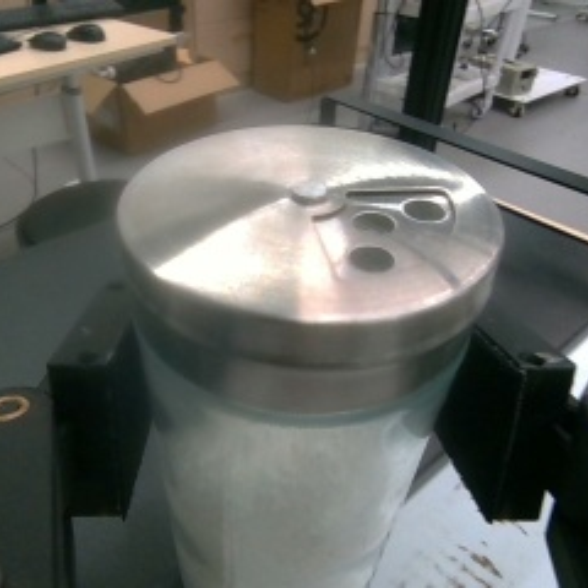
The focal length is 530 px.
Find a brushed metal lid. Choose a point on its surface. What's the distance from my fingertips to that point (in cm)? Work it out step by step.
Where the fingertips would meet: at (278, 330), depth ≈ 11.4 cm
Brushed metal lid: at (314, 236), depth ≈ 5.5 cm
Forward = object depth - fingertip depth = 5.5 - 11.4 = -5.9 cm
Right of the fingertips ≈ -0.1 cm
Down from the fingertips ≈ -1.3 cm
Distance = sqrt(forward^2 + right^2 + down^2) = sqrt((-5.9)^2 + (-0.1)^2 + (-1.3)^2) = 6.0 cm
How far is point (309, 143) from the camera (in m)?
0.071
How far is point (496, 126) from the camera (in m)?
2.535
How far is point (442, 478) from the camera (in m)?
0.328
